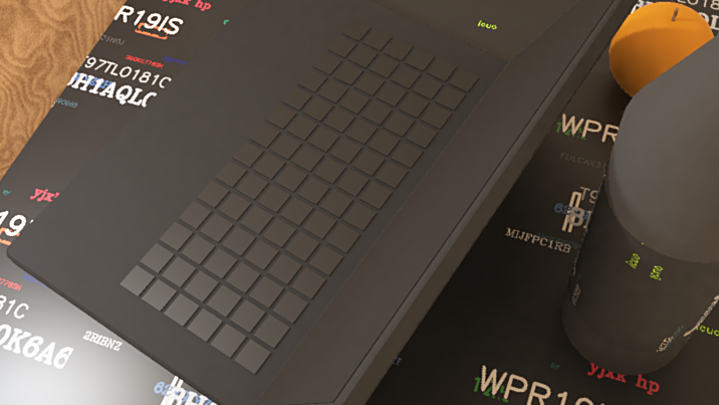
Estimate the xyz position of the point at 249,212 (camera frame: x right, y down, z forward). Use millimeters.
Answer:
(-73, 7, 523)

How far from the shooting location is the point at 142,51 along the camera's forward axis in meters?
0.623

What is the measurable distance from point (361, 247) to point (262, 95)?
14.7cm

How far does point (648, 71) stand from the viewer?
0.511 m

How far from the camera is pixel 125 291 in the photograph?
50.2 centimetres

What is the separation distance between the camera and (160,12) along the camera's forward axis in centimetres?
64.4

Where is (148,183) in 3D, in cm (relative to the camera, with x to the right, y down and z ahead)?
(-14.5, -1.3, 54.4)

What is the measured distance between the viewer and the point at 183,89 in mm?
584

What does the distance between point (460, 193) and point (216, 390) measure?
0.202 meters

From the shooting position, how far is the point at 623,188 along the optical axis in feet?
1.066

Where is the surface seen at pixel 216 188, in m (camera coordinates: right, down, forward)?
(-0.097, -0.009, 0.535)

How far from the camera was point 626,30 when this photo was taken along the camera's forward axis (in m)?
0.522

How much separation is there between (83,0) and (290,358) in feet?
1.440

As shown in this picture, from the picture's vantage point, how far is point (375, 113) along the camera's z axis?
555 mm

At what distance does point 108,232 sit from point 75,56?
0.278m

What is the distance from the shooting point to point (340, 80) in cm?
57.4
